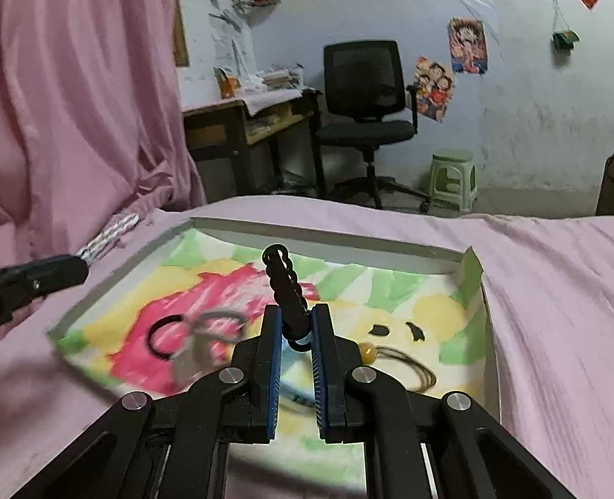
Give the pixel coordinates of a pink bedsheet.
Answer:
(594, 297)

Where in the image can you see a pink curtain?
[33, 69]

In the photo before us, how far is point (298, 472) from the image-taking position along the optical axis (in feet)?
0.50

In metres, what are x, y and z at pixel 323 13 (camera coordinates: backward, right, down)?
(-1.570, 0.122, -1.480)

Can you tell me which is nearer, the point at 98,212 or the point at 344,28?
the point at 98,212

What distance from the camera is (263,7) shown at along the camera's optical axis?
161.1cm

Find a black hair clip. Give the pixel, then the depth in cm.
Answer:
(283,284), 13.6 cm

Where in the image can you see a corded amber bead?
(366,351)

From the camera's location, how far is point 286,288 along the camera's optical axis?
0.13 meters

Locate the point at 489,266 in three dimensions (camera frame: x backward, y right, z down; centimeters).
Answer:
(-32.8, 21.7, 2.2)

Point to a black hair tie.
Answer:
(161, 333)

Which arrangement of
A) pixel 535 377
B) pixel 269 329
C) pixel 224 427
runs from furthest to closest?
pixel 535 377, pixel 269 329, pixel 224 427

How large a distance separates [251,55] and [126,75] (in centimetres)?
130.1

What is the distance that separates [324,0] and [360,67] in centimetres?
56.4

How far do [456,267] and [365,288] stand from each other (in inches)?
4.04

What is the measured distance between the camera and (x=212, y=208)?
0.56m

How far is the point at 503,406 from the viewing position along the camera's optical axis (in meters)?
0.17

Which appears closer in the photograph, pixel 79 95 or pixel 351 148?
pixel 79 95

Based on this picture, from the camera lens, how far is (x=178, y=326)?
268 millimetres

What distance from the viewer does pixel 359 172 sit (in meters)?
2.04

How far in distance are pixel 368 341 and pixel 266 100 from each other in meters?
0.99

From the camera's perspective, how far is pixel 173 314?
28.3cm
